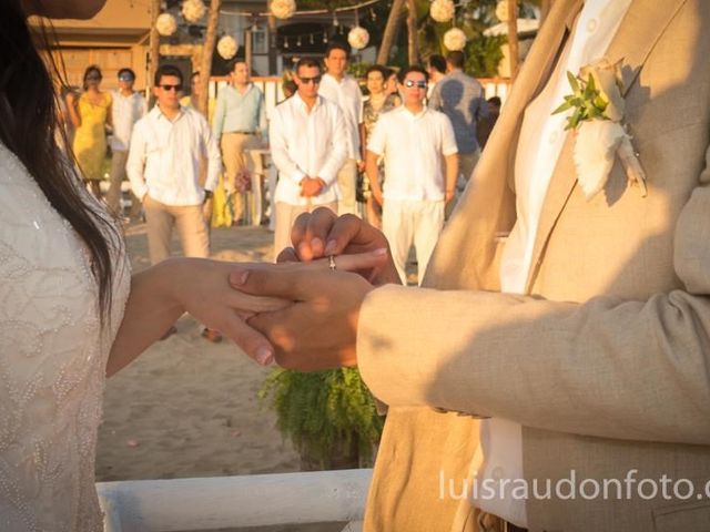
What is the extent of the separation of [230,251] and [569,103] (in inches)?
460

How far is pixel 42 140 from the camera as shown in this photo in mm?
2188

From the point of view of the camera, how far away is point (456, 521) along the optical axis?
2.18 m

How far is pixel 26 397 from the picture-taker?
2033 mm

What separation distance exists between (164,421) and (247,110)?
9.90m

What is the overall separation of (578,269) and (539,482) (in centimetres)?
41

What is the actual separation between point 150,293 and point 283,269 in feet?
1.44

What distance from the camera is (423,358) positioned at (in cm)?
176

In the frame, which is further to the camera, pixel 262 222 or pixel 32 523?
pixel 262 222

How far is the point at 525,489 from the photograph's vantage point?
6.39ft

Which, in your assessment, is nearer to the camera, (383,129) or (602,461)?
(602,461)

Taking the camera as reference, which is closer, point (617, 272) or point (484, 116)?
point (617, 272)

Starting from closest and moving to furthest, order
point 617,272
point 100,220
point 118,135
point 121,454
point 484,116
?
1. point 617,272
2. point 100,220
3. point 121,454
4. point 484,116
5. point 118,135

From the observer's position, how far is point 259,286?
7.13 ft

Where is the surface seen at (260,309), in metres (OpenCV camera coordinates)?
(-0.21, 0.10, 2.26)

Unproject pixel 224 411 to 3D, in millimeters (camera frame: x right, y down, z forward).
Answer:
(-911, 1019, 7055)

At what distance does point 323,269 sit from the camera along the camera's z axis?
2.03m

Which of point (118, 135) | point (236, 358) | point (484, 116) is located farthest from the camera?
point (118, 135)

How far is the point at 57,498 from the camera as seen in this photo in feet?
6.95

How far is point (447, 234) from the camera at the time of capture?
2.29m

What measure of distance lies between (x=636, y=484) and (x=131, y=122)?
14798mm

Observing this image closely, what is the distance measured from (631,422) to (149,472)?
459cm

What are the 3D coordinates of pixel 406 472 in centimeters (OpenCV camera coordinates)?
(12, 46, 226)
